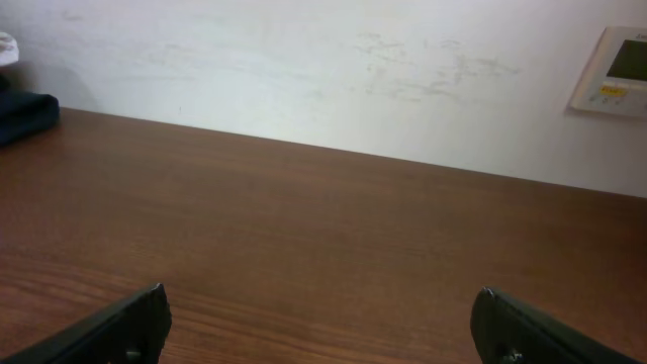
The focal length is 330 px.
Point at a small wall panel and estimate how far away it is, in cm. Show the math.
Location: (612, 70)
Edge pixels: (608, 113), (615, 26)
Apparent size = sqrt((615 - 608)^2 + (113 - 26)^2) = 87 px
True size: about 13.5 cm
Depth = focal length * true size / apparent size = 330 * 13.5 / 87 = 51.2 cm
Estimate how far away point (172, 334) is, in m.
0.263
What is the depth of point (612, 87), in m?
0.523
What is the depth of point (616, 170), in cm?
58.7
